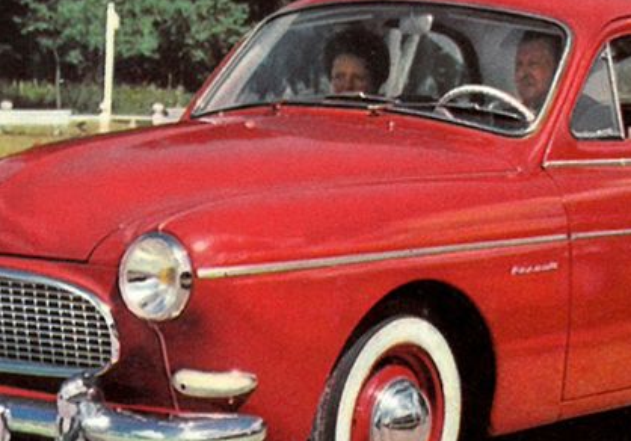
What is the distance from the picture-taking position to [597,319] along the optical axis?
6.30m

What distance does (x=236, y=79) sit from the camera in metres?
7.26

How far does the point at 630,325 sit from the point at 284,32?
1.81 meters

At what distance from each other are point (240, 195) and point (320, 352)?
508 millimetres

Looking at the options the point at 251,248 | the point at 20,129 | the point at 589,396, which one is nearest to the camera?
the point at 251,248

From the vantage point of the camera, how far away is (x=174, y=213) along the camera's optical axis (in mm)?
5356

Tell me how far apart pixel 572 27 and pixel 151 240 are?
2084mm

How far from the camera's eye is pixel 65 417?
5300 millimetres

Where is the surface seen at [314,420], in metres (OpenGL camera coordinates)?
(0.00, -0.57, -5.44)

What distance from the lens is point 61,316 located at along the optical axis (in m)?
5.50

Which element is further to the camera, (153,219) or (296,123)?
(296,123)

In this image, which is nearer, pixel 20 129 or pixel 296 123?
pixel 296 123

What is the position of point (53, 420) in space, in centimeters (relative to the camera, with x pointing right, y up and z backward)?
(-73, -56, -534)

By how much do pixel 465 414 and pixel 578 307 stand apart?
1.76 ft

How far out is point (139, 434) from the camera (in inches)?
205

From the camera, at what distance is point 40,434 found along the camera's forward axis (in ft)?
17.6

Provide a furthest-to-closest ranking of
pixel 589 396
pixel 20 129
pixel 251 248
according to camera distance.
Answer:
pixel 20 129 → pixel 589 396 → pixel 251 248

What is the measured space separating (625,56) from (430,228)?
5.01 ft

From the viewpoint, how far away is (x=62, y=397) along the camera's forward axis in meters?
5.31

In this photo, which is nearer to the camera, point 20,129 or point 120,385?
point 120,385

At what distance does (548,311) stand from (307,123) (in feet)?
3.75

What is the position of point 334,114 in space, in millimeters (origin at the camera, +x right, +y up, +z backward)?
(67, 377, -6704)

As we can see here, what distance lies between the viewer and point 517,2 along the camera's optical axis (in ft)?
22.3
